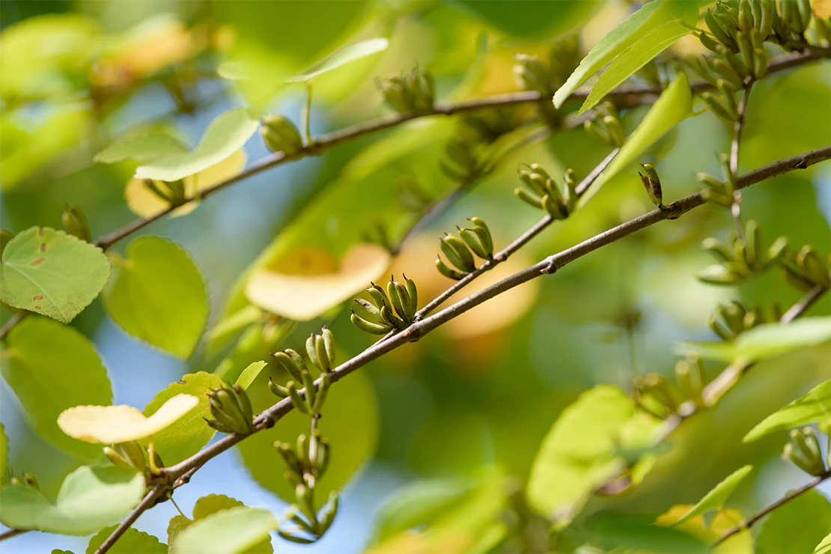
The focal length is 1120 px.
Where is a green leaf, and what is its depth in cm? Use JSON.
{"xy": [333, 425], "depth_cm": 43.2}
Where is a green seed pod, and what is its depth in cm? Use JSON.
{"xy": [805, 451], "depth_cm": 36.5}
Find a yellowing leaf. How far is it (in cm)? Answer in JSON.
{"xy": [315, 284], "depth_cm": 44.2}
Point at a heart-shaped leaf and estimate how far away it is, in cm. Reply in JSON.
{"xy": [122, 421], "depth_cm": 32.9}
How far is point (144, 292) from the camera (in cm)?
43.0
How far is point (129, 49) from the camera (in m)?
0.580
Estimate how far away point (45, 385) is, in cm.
40.3
